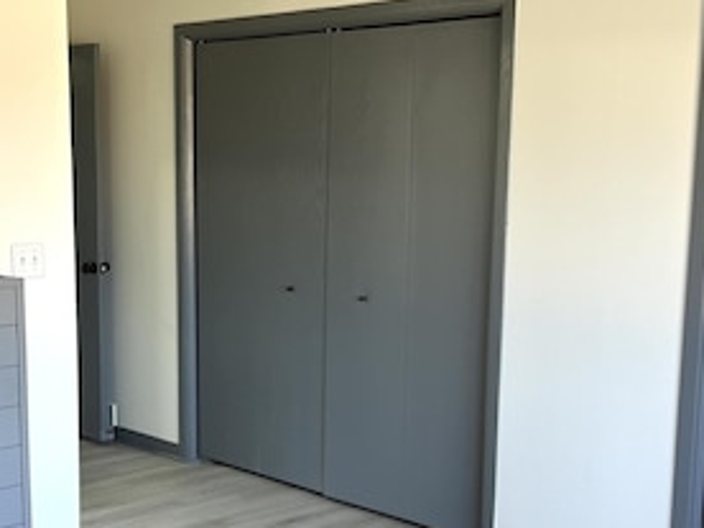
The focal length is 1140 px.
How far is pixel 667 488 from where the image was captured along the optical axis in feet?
12.3

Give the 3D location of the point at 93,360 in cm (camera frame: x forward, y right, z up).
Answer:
(570, -132, -49)

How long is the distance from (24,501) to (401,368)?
1.68 metres

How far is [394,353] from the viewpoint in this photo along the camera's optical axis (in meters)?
4.61

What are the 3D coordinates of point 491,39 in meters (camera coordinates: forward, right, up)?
(4.18, 0.49, 0.80)

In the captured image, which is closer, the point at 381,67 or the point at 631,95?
the point at 631,95

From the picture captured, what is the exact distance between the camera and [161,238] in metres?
5.41

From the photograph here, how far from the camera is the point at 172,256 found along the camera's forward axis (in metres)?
5.37

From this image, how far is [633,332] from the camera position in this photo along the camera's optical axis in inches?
149

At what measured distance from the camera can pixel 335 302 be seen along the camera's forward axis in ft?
15.8

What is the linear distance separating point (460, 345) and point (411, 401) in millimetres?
348

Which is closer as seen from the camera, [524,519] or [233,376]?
[524,519]

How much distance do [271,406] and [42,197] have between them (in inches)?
71.6

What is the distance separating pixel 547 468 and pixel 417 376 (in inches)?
28.4

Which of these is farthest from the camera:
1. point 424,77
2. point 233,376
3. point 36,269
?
point 233,376

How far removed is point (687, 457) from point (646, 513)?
0.25 m

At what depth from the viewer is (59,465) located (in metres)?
3.74

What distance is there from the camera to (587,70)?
12.6 feet

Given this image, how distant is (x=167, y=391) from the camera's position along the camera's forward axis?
18.0ft

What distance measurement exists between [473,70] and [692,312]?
1217 mm

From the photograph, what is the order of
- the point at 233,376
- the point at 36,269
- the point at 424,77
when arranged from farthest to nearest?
the point at 233,376 > the point at 424,77 > the point at 36,269

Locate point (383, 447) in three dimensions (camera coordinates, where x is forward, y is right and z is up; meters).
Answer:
(4.68, 0.13, -0.76)
